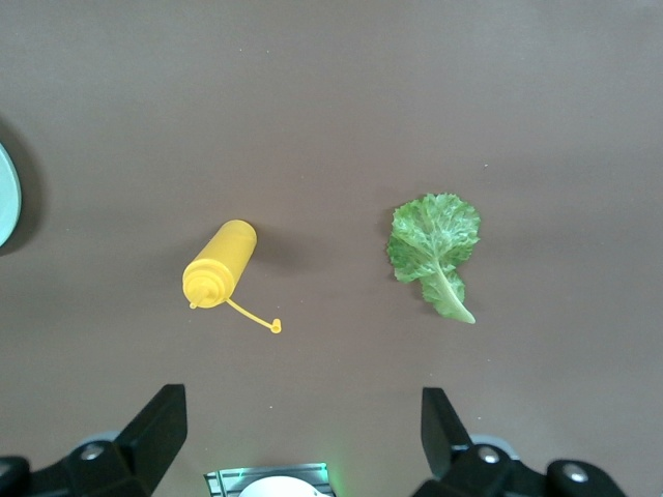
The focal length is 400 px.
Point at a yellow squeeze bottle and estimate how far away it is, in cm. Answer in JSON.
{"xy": [210, 279], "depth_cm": 35.6}
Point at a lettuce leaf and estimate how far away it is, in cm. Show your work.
Location: (433, 238)
Edge pixels: (430, 302), (436, 195)
Span in pixels = √((436 − 430)² + (302 − 195)²) = 107 px
True span ≈ 13.7 cm
Distance from the camera = focal length × true span / span in pixels = 400 × 13.7 / 107 = 51.2 cm
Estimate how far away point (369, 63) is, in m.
0.431
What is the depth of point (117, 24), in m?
0.412
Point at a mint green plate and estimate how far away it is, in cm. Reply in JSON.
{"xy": [10, 191], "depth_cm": 45.5}
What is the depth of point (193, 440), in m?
0.617
